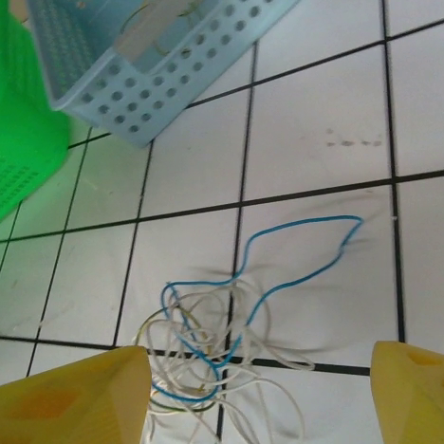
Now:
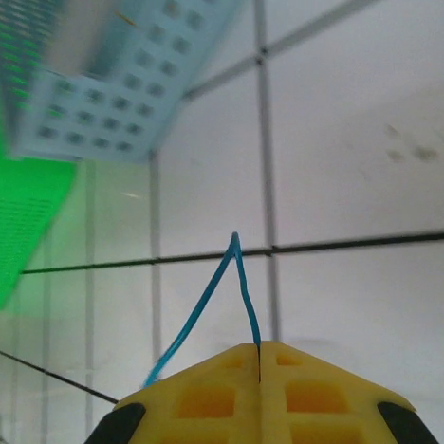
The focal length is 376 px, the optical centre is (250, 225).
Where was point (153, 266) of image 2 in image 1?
[133, 224]
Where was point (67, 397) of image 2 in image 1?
[4, 355]
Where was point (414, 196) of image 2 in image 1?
[338, 166]
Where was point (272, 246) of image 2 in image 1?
[241, 201]
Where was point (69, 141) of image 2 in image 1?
[99, 111]
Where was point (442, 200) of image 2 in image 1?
[353, 168]
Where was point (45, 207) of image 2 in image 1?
[31, 179]
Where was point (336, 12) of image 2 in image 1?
[304, 66]
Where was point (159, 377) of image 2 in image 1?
[122, 312]
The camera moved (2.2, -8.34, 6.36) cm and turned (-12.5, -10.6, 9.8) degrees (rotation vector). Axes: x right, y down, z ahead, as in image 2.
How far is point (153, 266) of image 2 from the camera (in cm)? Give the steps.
In image 1: (133, 224)
Lens distortion: small
Without the rotation = (133, 224) rotated by (12.5, 10.6, -9.8) degrees = (199, 156)
Parallax in y = 156 − 266 = -110 px
Pixels from centre = 156 − 225 = -69 px
Depth = (focal length × move down − pixels from centre × move ahead) / parallax = (376 × (-8.34) − (-69) × 6.36) / (-110) = (-3135.84 − (-438.84)) / (-110) = -2697 / (-110) = 24.5 cm
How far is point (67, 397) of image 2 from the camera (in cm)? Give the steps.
In image 1: (4, 355)
Lens distortion: small
Without the rotation = (4, 355) rotated by (12.5, 10.6, -9.8) degrees = (118, 290)
Parallax in y = 290 − 397 = -107 px
Pixels from centre = 290 − 225 = 65 px
Depth = (focal length × move down − pixels from centre × move ahead) / parallax = (376 × (-8.34) − 65 × 6.36) / (-107) = (-3135.84 − 413.4) / (-107) = -3549.24 / (-107) = 33.2 cm
